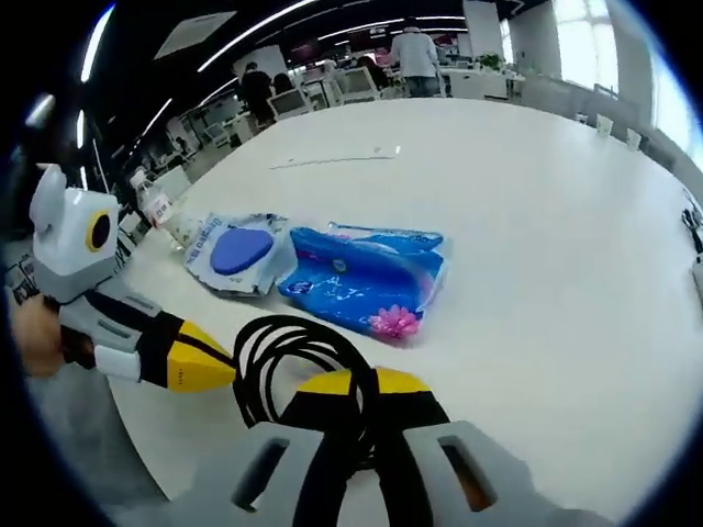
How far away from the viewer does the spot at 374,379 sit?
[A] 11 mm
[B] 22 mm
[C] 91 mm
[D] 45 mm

C

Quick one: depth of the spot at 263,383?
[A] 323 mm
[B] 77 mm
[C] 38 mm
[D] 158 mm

D

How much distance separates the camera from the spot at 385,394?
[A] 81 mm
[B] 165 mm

A

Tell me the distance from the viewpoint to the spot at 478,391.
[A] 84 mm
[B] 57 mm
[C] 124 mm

C

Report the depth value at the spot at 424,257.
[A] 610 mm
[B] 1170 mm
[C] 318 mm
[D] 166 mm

D

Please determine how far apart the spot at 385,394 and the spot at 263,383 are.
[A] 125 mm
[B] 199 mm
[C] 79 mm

A

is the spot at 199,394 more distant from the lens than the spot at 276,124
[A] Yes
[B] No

B

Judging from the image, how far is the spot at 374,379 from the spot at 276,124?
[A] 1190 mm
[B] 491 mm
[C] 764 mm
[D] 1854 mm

A

